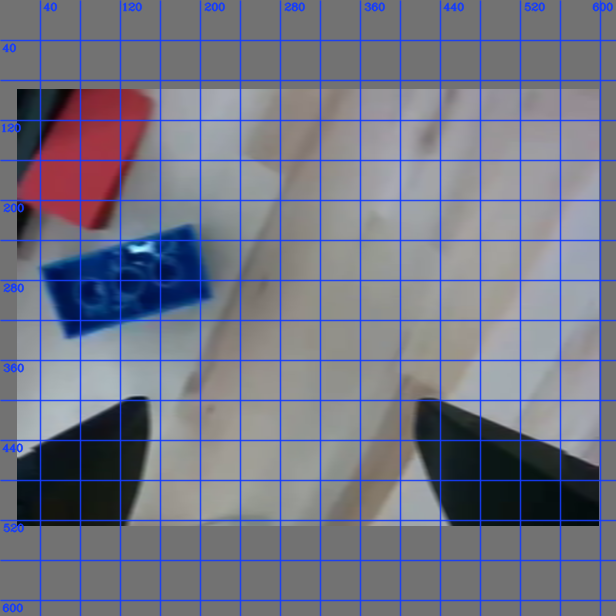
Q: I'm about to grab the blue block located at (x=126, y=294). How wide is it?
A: My estimate is 30 millimetres.
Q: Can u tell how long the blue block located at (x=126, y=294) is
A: I'd guess 61 millimetres.
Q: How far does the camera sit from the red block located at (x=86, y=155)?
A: I'd say 163 millimetres.
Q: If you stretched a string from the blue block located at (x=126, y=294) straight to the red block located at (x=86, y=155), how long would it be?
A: Roughly 53 millimetres in a straight line.
